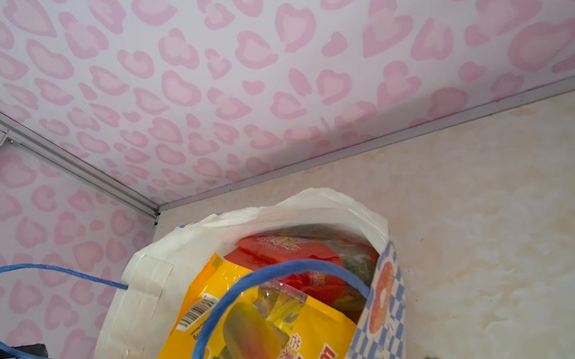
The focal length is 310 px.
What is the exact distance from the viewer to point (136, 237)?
2.783 feet

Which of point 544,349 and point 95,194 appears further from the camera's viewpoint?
point 95,194

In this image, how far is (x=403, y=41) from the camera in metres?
0.445

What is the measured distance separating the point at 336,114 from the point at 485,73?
0.219 metres

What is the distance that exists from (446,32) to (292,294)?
38.2 cm

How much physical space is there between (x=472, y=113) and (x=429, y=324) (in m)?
0.316

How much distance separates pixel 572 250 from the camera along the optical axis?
1.160 ft

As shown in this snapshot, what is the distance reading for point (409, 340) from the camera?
15.22 inches

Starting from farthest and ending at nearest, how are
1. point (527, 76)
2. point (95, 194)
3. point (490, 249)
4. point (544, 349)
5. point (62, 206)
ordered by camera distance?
point (95, 194) → point (62, 206) → point (527, 76) → point (490, 249) → point (544, 349)

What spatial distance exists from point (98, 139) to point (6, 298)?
0.360 meters

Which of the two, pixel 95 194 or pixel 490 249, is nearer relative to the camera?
pixel 490 249

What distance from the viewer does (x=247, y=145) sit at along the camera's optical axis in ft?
2.112

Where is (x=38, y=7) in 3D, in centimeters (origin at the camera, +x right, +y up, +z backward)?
(-36.5, 23.5, -44.3)

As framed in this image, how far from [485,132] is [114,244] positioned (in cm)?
85.4

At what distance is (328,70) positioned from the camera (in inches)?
19.29

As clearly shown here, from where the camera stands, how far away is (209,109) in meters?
0.573

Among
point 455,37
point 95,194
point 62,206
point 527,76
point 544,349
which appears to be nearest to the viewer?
point 544,349

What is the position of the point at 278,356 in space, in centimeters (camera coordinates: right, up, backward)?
(-0.7, -12.8, -22.6)

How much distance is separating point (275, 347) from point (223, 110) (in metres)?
0.434

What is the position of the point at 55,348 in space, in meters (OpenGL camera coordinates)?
(-0.521, -0.356, -0.625)

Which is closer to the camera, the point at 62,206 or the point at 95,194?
the point at 62,206

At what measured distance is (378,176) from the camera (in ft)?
1.733

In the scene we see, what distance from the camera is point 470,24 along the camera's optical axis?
421 millimetres
